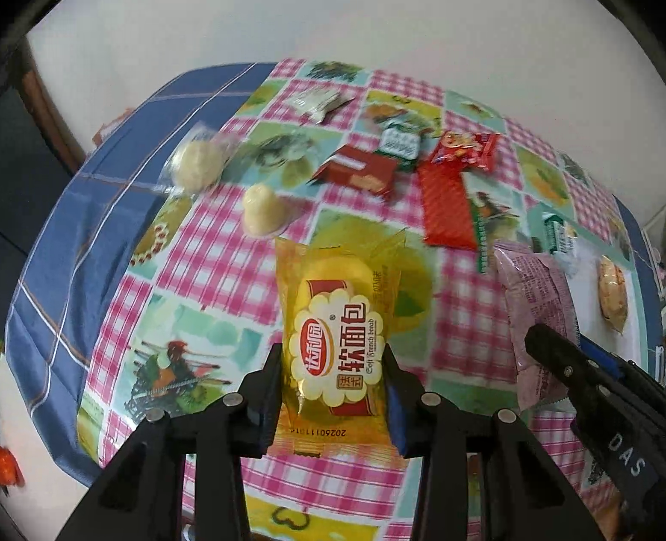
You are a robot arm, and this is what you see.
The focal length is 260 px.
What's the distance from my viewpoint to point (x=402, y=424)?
7.0 cm.
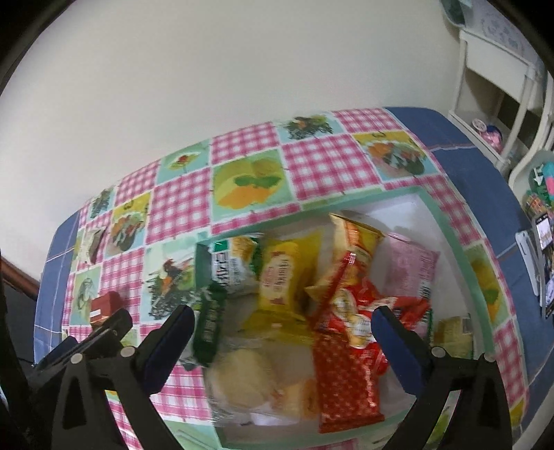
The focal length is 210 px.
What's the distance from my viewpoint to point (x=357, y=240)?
18.8 cm.
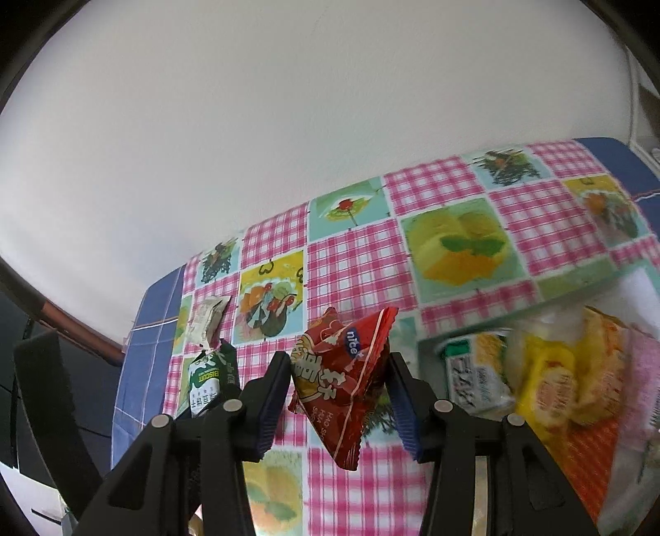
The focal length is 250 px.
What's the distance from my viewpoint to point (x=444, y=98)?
24.6 cm.
